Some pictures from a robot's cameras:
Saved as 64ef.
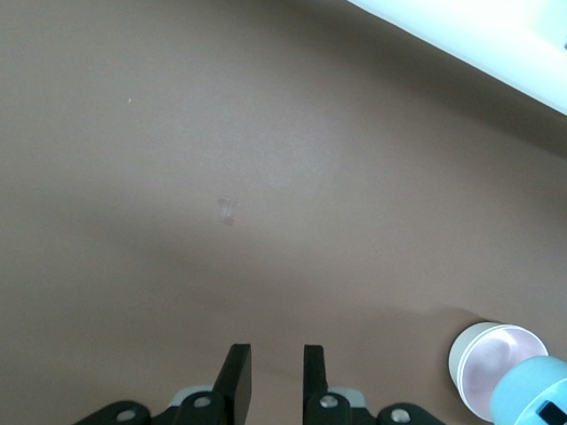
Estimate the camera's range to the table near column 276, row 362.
~51 centimeters
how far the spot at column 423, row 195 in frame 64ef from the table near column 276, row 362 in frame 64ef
~27 centimeters
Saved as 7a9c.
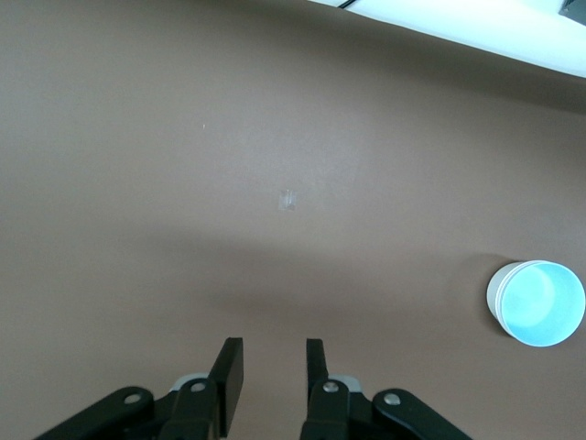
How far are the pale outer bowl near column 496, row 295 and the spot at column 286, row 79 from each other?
~43 centimeters
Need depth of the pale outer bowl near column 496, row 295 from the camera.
~51 centimeters
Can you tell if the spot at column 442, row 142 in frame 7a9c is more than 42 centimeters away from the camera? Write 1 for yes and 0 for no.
1
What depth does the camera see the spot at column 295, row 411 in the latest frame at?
~54 centimeters
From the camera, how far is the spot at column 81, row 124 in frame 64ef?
~46 centimeters
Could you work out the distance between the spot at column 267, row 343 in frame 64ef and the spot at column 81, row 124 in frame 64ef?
~32 centimeters
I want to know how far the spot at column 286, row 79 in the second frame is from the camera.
~51 centimeters
